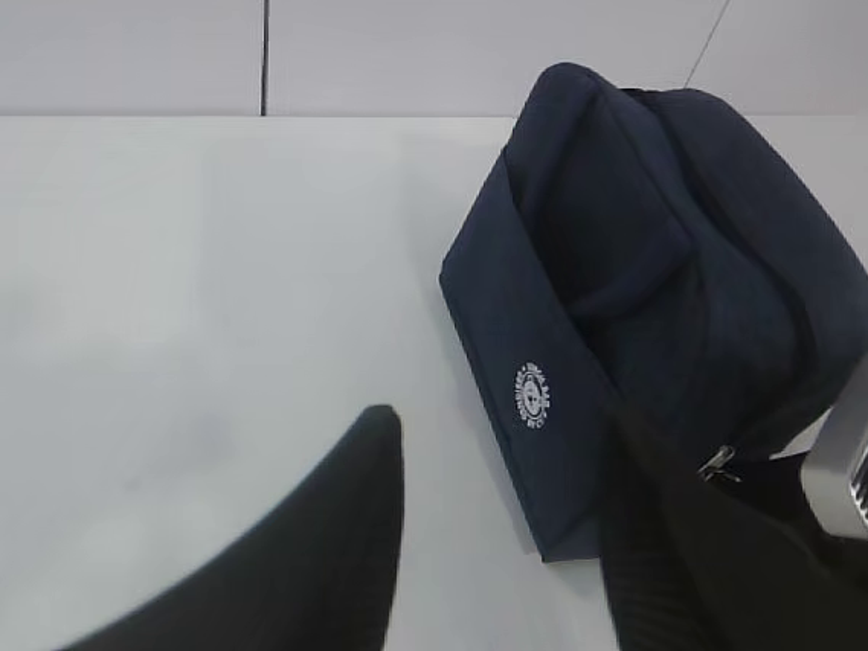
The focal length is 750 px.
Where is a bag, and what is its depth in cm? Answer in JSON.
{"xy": [642, 261], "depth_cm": 33.9}
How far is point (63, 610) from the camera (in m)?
0.333
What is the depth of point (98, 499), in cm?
36.8
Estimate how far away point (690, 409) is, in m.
0.322
